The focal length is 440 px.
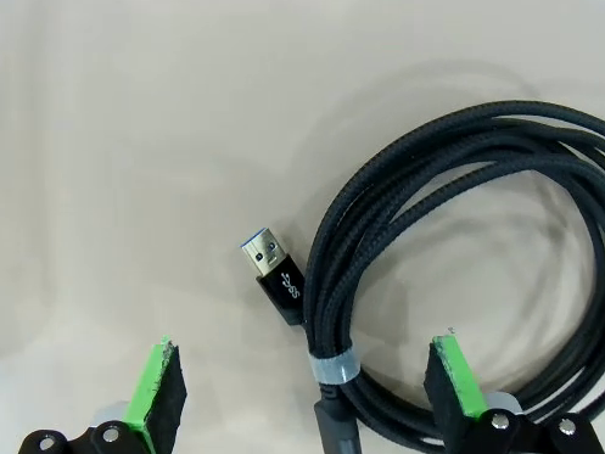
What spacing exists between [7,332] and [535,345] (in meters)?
0.234

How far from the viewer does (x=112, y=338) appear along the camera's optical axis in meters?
0.168

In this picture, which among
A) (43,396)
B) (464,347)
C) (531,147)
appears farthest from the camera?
(43,396)

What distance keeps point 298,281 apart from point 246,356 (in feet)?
0.130

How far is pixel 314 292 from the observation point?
0.465ft

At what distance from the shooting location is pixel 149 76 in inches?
5.64

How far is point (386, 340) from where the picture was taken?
0.160 metres

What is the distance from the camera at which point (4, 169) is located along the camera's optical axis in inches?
6.09

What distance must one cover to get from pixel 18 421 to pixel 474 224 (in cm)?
24.0

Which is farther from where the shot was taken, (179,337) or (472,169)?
(179,337)

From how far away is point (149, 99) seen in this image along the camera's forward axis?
145mm

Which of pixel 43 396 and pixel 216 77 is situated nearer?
pixel 216 77

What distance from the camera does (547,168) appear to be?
0.426 ft

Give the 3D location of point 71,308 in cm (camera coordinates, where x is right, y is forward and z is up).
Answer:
(-9.7, 16.6, -3.4)

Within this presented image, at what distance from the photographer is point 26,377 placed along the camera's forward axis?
17.8 centimetres

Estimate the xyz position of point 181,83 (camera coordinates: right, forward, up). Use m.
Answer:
(-0.041, 0.143, 0.050)

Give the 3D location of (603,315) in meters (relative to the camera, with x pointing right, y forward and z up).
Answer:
(0.121, 0.146, -0.035)

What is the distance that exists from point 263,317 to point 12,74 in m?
0.142

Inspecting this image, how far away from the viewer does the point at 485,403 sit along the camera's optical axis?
4.20 inches

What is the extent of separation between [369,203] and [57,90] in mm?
123

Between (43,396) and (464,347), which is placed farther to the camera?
(43,396)

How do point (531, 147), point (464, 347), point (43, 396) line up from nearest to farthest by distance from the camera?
point (531, 147)
point (464, 347)
point (43, 396)

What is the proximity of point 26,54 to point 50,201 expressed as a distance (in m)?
0.061
